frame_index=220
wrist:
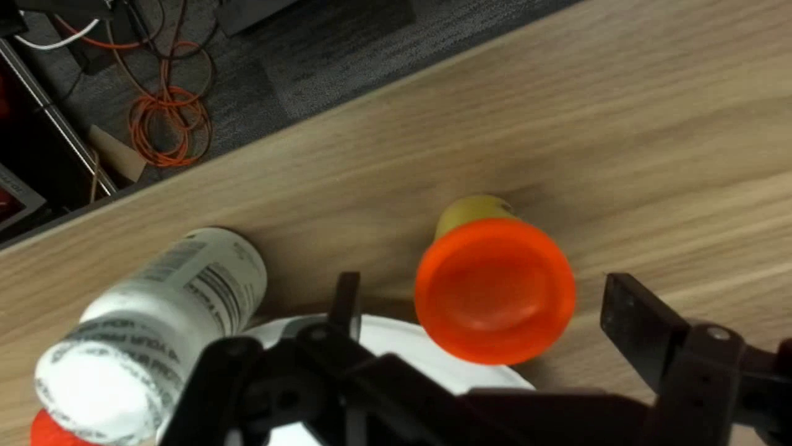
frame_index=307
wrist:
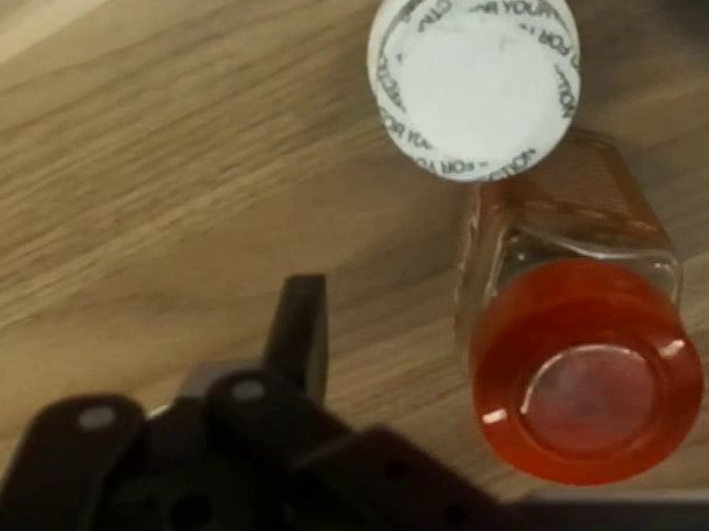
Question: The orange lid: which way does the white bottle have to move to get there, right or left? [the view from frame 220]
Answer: right

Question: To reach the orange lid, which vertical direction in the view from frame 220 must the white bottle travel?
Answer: up

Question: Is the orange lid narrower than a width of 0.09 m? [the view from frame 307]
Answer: yes

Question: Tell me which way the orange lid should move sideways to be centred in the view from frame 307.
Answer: left

